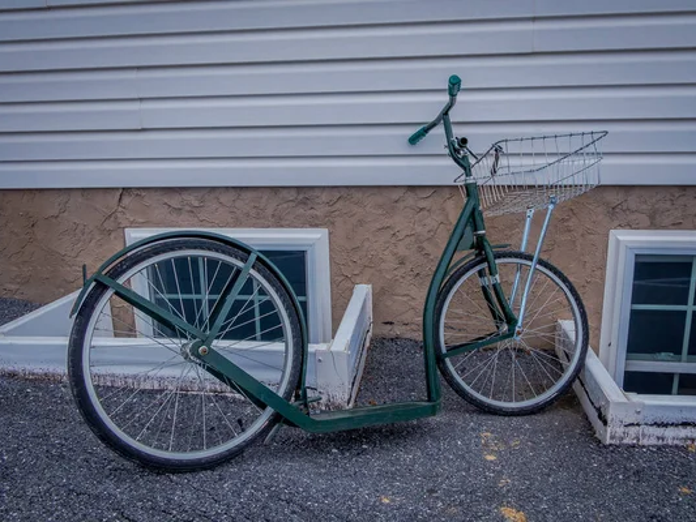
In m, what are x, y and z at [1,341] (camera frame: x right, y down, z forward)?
(-1.72, 0.40, 3.02)

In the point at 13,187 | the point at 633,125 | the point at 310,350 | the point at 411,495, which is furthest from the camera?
the point at 13,187

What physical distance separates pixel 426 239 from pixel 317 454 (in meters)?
1.53

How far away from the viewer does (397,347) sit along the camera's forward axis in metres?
3.59

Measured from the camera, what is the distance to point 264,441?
2.34 metres

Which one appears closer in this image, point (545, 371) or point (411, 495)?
point (411, 495)

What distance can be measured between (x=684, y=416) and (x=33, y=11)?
397cm

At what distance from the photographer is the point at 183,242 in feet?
7.51

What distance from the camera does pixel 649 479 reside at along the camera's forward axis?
7.35 ft

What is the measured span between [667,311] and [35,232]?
3936mm

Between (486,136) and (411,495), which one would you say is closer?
(411,495)

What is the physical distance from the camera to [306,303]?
3.76m

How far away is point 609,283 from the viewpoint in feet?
11.3

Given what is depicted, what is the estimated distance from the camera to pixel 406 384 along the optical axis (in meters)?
3.15

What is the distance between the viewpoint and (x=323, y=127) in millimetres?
3442

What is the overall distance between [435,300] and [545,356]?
119 cm

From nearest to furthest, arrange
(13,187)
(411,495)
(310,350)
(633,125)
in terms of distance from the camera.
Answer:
(411,495)
(310,350)
(633,125)
(13,187)

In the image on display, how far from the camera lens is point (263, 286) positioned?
7.79 ft

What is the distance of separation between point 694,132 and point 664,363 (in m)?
1.35

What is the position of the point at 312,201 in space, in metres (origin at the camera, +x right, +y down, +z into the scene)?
(-0.21, -0.35, 3.56)

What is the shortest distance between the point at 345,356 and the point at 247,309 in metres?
1.21

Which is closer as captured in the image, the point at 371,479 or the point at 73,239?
the point at 371,479

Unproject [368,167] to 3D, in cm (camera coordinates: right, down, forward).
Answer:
(12, -54, 345)
